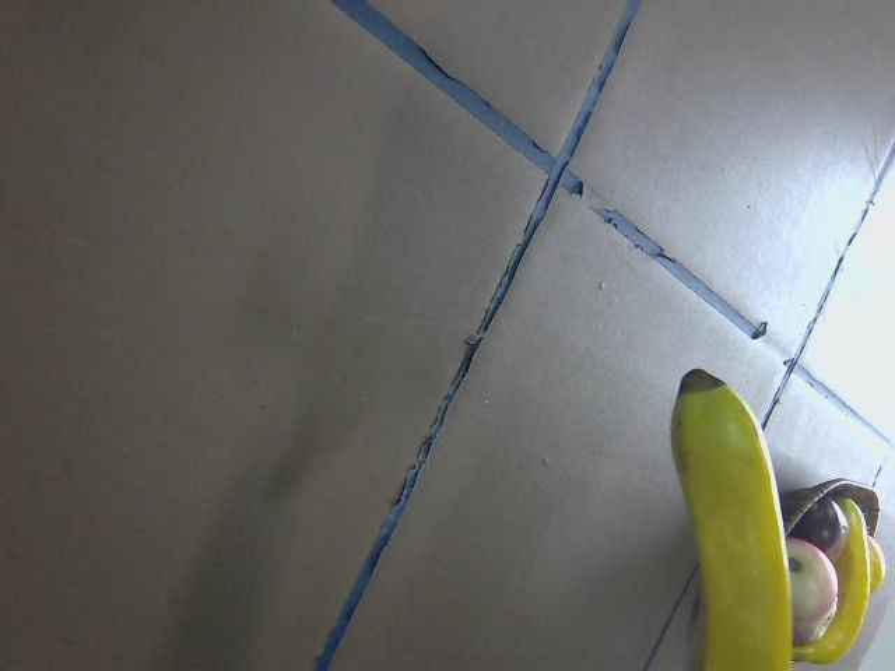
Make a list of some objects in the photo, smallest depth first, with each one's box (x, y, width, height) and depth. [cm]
- red apple: [786, 537, 52, 107], 61.8 cm
- brown basket: [780, 478, 100, 57], 65.6 cm
- dark purple plum: [790, 496, 59, 65], 66.2 cm

